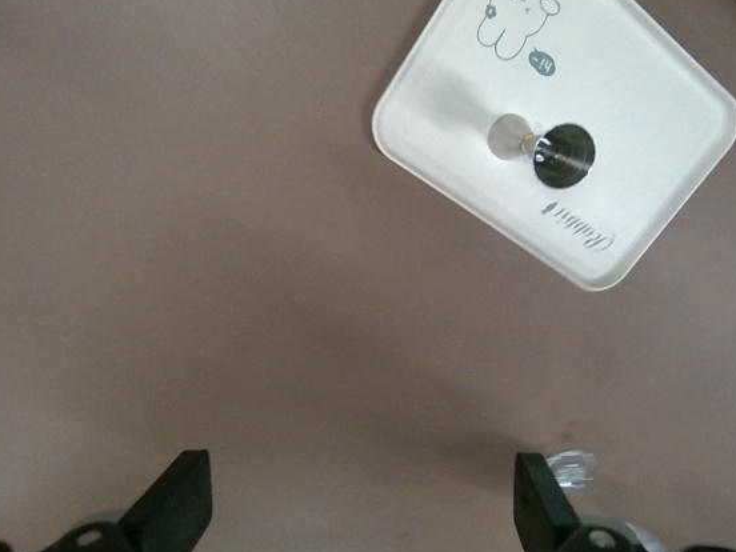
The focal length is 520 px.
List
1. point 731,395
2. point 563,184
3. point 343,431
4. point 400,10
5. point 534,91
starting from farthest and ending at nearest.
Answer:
1. point 731,395
2. point 343,431
3. point 534,91
4. point 400,10
5. point 563,184

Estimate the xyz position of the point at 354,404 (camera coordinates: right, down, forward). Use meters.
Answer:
(-0.015, 0.139, 0.558)

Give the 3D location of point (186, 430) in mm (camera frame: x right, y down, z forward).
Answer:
(-191, 162, 547)

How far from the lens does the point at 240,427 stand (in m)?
0.554

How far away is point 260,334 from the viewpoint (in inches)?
20.29

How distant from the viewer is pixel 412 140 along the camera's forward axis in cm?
45.8

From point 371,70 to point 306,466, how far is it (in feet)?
1.379

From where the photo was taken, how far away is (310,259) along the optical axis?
0.492 meters

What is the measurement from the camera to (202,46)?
1.366ft

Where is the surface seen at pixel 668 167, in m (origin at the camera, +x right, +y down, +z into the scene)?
(0.296, -0.107, 0.492)

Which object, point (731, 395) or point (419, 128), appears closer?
point (419, 128)

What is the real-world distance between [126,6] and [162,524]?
40.5 cm

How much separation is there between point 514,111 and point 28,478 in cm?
61.0

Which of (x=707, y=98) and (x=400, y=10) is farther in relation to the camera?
(x=707, y=98)

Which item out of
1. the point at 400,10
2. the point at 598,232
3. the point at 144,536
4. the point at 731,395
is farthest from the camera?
the point at 731,395

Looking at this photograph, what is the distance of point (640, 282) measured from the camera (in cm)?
53.9

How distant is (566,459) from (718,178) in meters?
0.363

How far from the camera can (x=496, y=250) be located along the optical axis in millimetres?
508

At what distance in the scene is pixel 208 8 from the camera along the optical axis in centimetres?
40.7

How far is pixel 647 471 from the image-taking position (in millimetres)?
647

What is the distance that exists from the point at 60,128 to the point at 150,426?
0.297 meters

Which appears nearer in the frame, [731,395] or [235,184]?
[235,184]

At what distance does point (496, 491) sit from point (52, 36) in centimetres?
64.2
